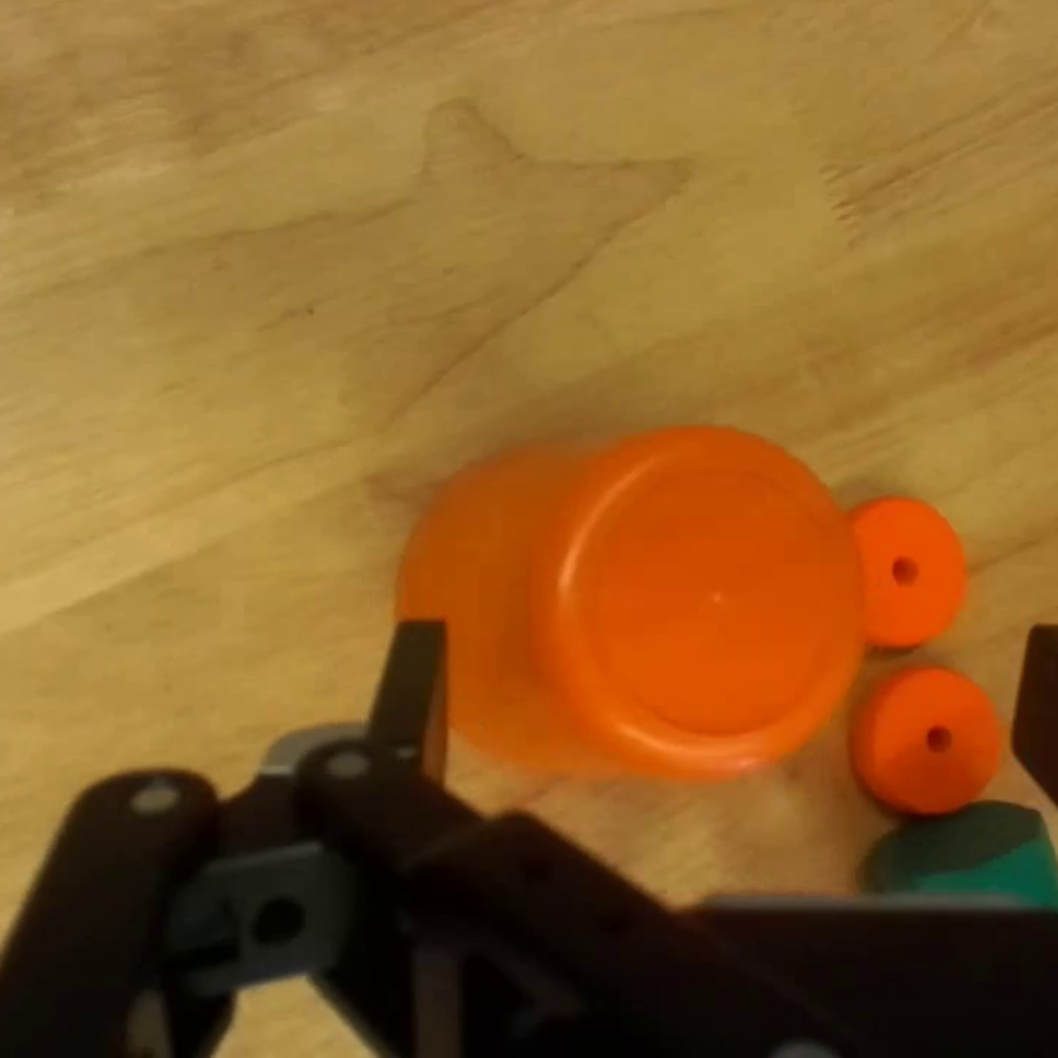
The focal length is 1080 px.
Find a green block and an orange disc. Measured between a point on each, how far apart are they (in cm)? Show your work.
Green block: pixel (967, 854), depth ~ 24.2 cm
Orange disc: pixel (927, 729), depth ~ 26.0 cm
Difference in the image plane ~ 2.5 cm
Depth difference = 26.0 - 24.2 = 1.8 cm
Distance = sqrt(difference in the image plane**2 + depth difference**2) = sqrt(2.5**2 + 1.8**2) = 3.1 cm
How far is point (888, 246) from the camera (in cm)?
27.7
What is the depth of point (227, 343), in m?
0.232
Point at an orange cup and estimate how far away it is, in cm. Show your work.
Location: (634, 563)
Edge pixels: (630, 437), (630, 773)
Size in pixels = 773 - 437 = 336 px
Actual size ~ 5.3 cm
Depth = focal length * actual size / size in pixels = 1080 * 5.3 / 336 = 17.0 cm
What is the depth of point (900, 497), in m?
0.263
